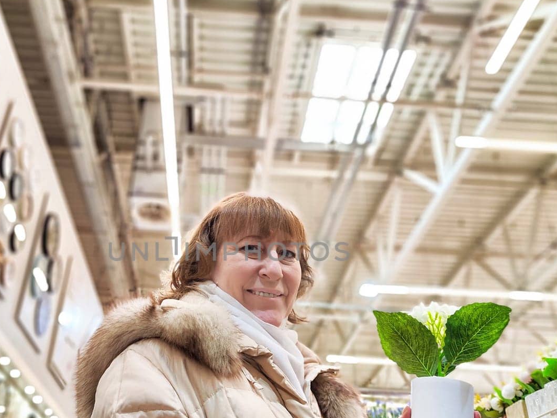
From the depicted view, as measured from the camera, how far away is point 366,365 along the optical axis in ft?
44.7

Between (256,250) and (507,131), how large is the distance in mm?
8813

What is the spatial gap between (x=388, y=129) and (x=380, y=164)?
80 centimetres

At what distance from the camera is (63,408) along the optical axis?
6.83 m

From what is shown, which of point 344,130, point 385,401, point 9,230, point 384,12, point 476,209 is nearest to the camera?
point 385,401

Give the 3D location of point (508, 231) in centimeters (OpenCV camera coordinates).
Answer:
(401, 41, 1141)

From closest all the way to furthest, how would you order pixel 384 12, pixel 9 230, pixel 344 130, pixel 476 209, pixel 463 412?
pixel 463 412 < pixel 9 230 < pixel 384 12 < pixel 344 130 < pixel 476 209

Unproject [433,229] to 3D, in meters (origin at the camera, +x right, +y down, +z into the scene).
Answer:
(2.82, 0.39, 11.76)

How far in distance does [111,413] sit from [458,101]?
7276 mm

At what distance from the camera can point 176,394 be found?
115 centimetres

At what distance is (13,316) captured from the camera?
516 cm

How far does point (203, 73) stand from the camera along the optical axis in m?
8.36

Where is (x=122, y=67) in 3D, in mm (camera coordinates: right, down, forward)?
(-1987, -1796, 7983)

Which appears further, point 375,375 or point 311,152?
point 375,375

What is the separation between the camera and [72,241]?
741 centimetres

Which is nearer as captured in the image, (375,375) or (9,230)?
(9,230)

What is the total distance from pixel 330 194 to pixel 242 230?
765cm

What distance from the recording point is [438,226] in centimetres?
1165

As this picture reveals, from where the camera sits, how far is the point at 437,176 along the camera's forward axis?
387 inches

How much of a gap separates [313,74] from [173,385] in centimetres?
741

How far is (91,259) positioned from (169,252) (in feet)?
19.0

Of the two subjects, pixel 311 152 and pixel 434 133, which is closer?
pixel 434 133

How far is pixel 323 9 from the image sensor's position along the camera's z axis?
7.37 metres
